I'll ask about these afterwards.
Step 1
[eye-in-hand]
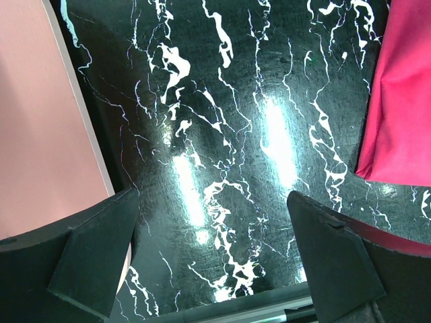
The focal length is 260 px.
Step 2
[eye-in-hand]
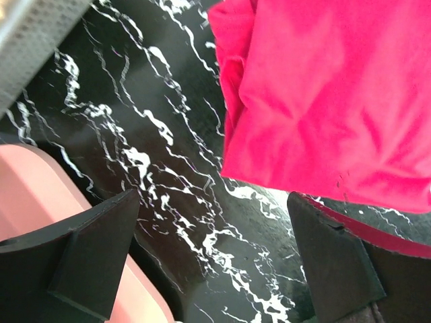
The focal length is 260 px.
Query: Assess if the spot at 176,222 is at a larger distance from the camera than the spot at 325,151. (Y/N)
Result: Y
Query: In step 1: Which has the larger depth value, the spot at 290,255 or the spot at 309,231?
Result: the spot at 290,255
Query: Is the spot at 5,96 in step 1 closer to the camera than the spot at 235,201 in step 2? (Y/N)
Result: Y
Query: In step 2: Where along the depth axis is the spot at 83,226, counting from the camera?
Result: 9.1 centimetres
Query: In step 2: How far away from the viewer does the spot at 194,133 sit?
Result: 31.2 centimetres
